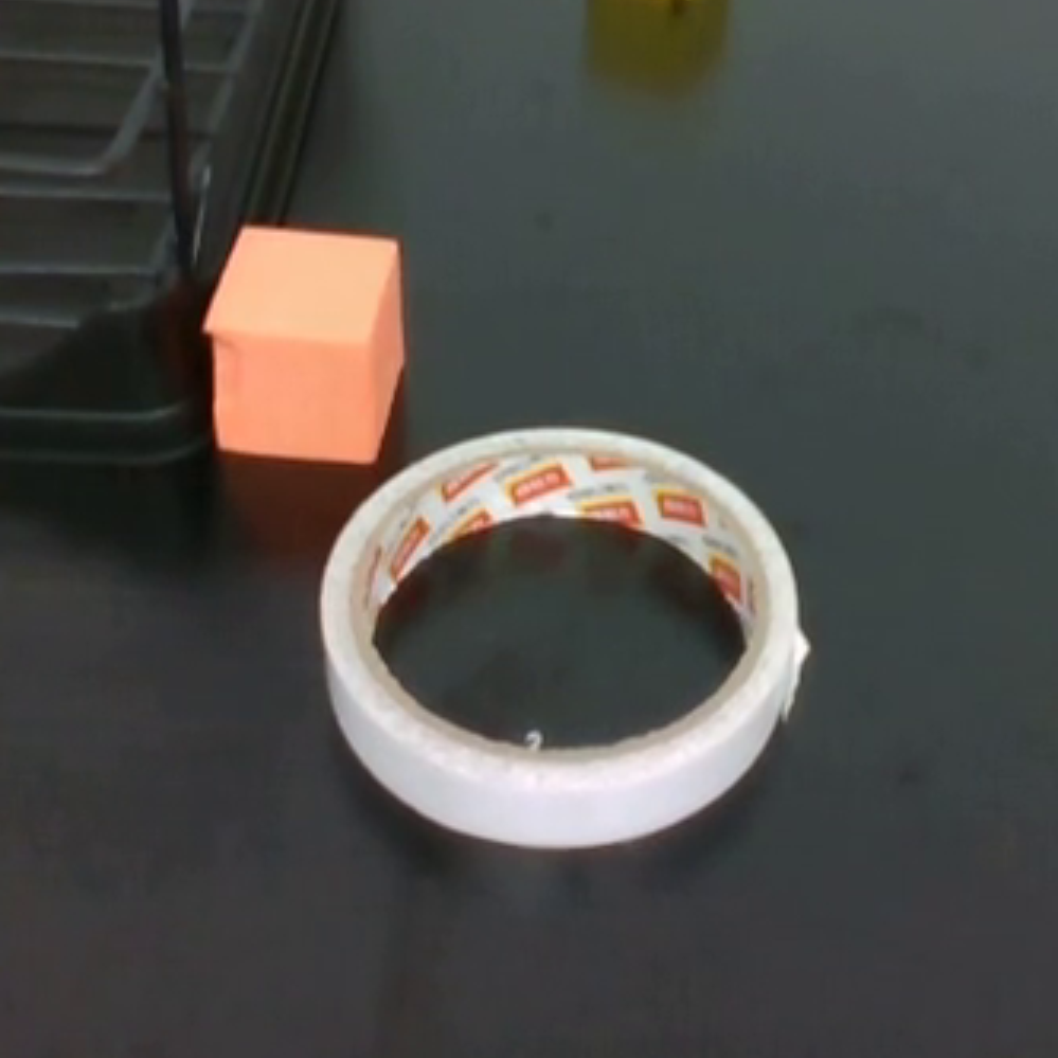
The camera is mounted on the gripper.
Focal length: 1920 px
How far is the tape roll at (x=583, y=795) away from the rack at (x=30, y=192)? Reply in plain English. The tape roll at (x=583, y=795) and the rack at (x=30, y=192) sit about 22.1 centimetres from each other.
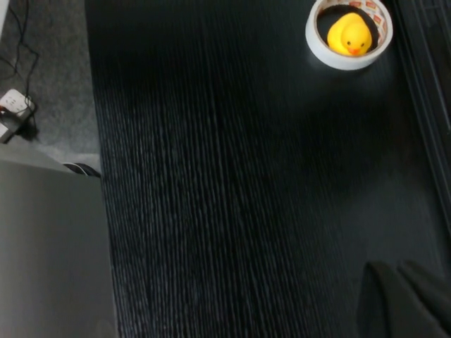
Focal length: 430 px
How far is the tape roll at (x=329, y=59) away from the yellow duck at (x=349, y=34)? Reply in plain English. The tape roll at (x=329, y=59) and the yellow duck at (x=349, y=34) sit about 3.4 centimetres from each other.
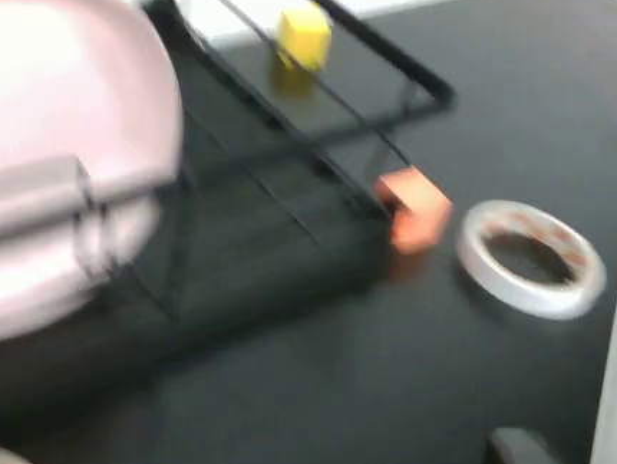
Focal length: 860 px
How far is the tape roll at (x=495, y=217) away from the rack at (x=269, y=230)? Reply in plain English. The tape roll at (x=495, y=217) and the rack at (x=269, y=230) sit about 18.1 centimetres from each other.
